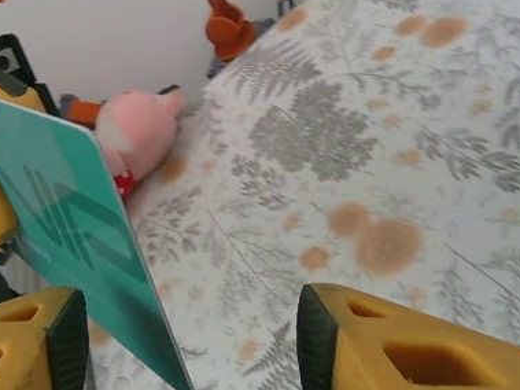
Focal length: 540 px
Euclidean distance to the card at (70, 227) from fingertips = 0.027m
